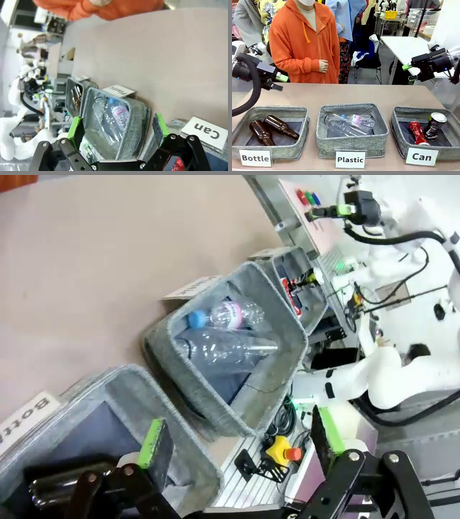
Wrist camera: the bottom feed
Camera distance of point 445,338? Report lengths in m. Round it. 2.42
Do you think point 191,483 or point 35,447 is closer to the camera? point 35,447
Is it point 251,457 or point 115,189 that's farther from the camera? point 251,457
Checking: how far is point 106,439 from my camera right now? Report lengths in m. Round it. 0.31
